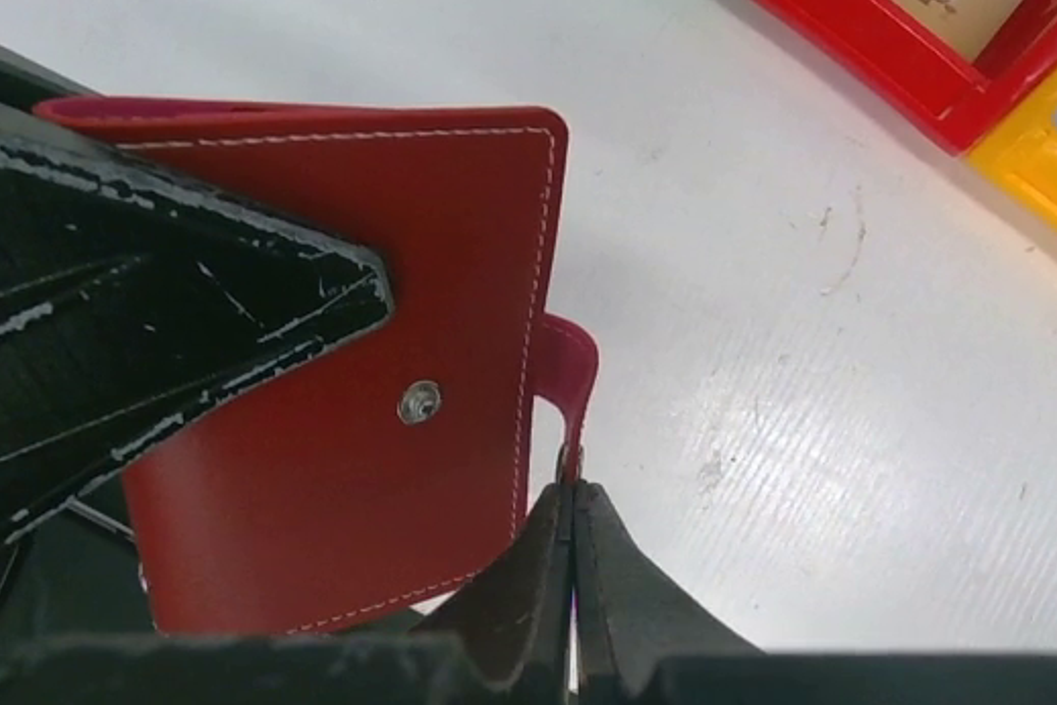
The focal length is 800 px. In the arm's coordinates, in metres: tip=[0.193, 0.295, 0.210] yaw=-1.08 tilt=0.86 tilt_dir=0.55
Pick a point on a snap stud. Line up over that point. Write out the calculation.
Snap stud: pixel (418, 400)
Where the gripper would land: (616, 436)
Offset right in the picture ≈ -0.027 m
Offset up in the picture ≈ 0.019 m
Picture right, in the arm's axes = (cos(yaw), sin(yaw)) = (cos(-1.08), sin(-1.08)) = (0.471, -0.882)
Picture up, in the arm's axes = (-sin(yaw), cos(yaw)) = (0.882, 0.471)
Move = offset right * picture right + offset up * picture up = -0.027 * (0.471, -0.882) + 0.019 * (0.882, 0.471) = (0.004, 0.033) m
Target = tip + move = (0.193, 0.295) + (0.004, 0.033) = (0.197, 0.328) m
Length of the move = sqrt(0.004^2 + 0.033^2) = 0.033 m
Lined up before the move (within 0.02 m)? 0.033 >= 0.02, so no
